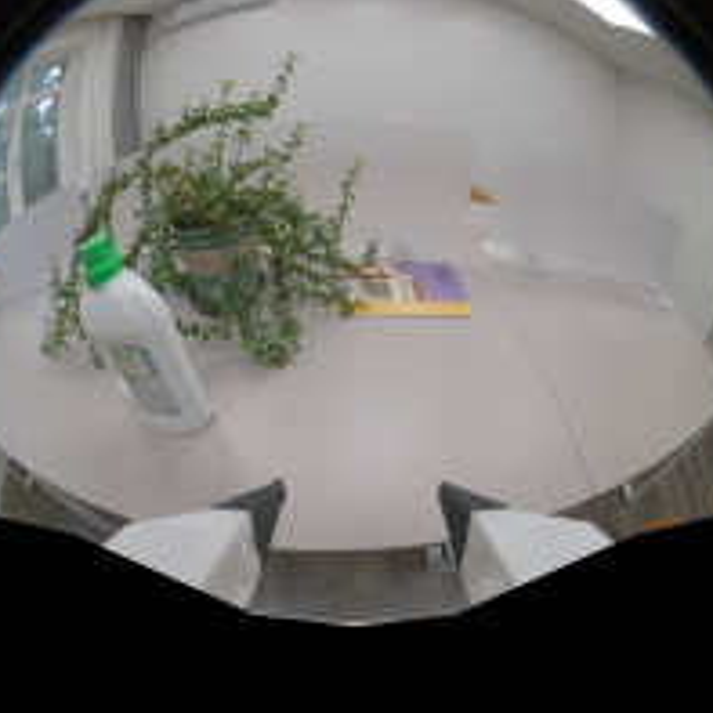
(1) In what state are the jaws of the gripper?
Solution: Open and apart
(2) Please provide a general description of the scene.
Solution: A gripper faces a pale tabletop in a room with light walls. A trailing plant in a pot and a white bottle with a green cap stand on the left, while a colourful flat printed item lies near the middle. Pale divider panels stand along the far side of the table.
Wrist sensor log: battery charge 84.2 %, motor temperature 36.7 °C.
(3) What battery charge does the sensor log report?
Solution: The sensor log reports a battery charge of 84.2 %.
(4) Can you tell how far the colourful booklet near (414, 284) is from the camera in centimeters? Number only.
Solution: 60.7
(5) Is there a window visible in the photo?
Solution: Yes, a window is visible at the left side of the photo.
